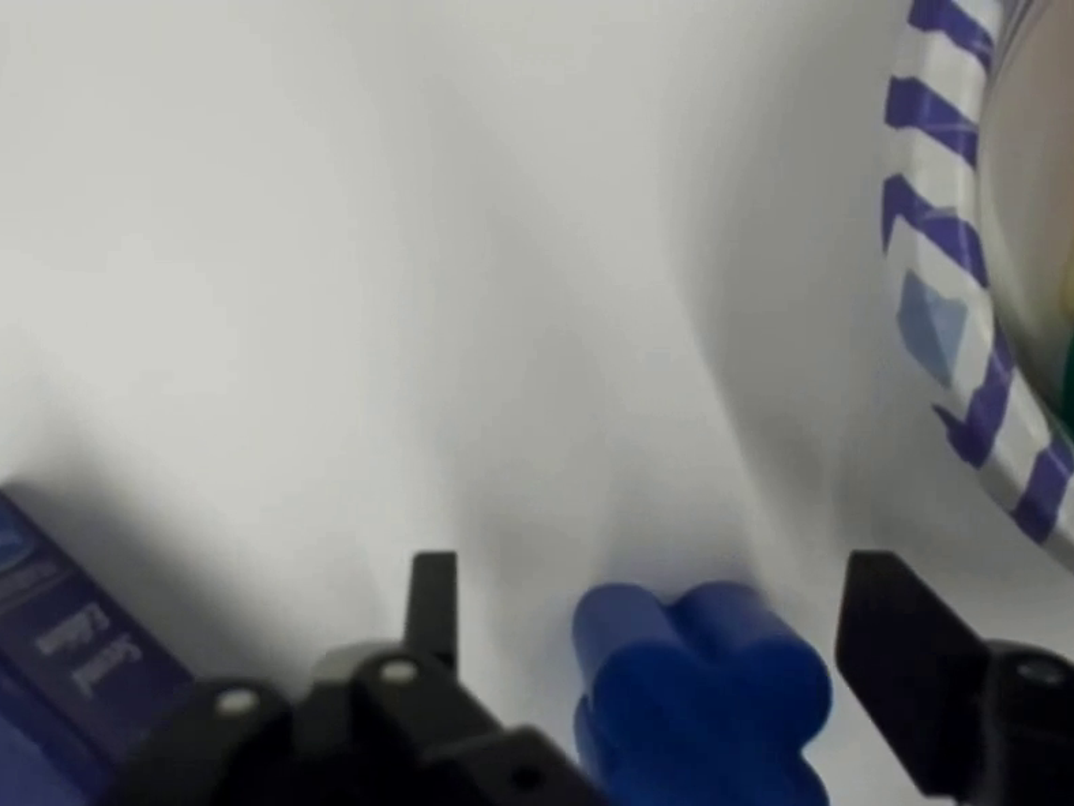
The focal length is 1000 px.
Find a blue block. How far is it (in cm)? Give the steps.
Position in the image: (709, 723)
Endpoints: (578, 703), (832, 703)
Size in the image = 832 - 578 = 254 px
Physical size: about 4.1 cm
Distance = focal length * physical size / size in the image = 1000 * 4.1 / 254 = 16.1 cm
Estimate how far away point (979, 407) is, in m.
0.15
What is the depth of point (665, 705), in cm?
16.0
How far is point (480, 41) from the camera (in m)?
0.18
